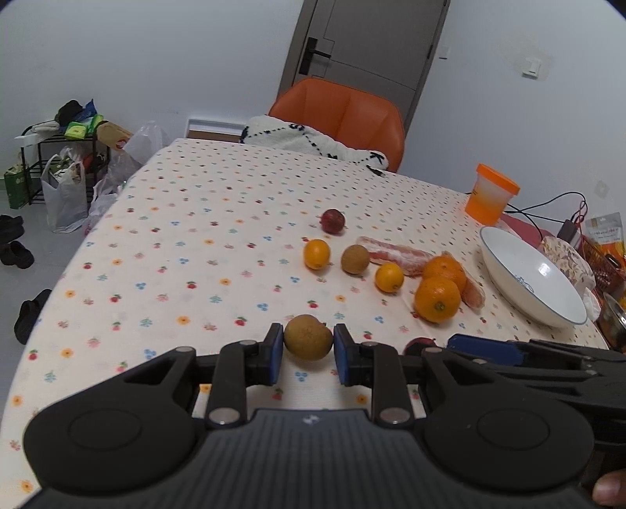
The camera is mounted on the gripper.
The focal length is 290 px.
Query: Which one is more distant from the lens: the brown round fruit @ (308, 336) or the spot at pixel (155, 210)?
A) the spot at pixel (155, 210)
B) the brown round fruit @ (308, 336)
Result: A
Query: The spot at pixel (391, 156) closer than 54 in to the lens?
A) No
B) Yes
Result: B
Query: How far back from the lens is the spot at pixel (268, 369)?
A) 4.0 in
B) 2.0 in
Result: A
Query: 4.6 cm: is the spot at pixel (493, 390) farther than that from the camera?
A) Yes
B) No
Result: A
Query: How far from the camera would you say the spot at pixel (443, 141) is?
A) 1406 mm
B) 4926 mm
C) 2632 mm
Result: A
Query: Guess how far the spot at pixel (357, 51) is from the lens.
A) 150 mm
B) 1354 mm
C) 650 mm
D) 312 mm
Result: B
